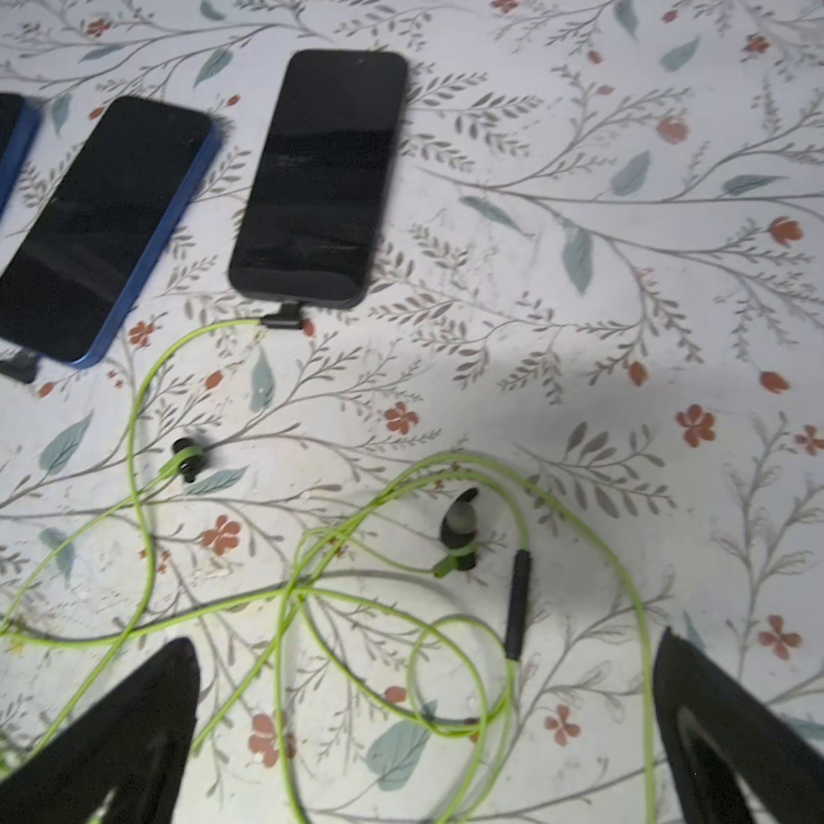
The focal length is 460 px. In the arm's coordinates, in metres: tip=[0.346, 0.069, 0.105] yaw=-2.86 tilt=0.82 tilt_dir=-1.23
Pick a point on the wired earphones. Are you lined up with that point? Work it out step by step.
Wired earphones: at (459, 532)
Spot straight below the gripper: (448, 631)
Error right in the image: about 0.004 m
Error up in the image: about 0.033 m
Image right, in the arm's axes = (cos(yaw), sin(yaw)) = (cos(-2.86), sin(-2.86)) = (-0.961, -0.278)
Image up, in the arm's axes = (-sin(yaw), cos(yaw)) = (0.278, -0.961)
Move = error right * image right + error up * image up = 0.004 * (-0.961, -0.278) + 0.033 * (0.278, -0.961) = (0.005, -0.033) m
New position = tip + move = (0.346, 0.069) + (0.005, -0.033) = (0.351, 0.036) m
Distance to move = sqrt(0.005^2 + (-0.033)^2) = 0.033 m
Lined up (within 0.02 m)? 0.033 >= 0.02, so no
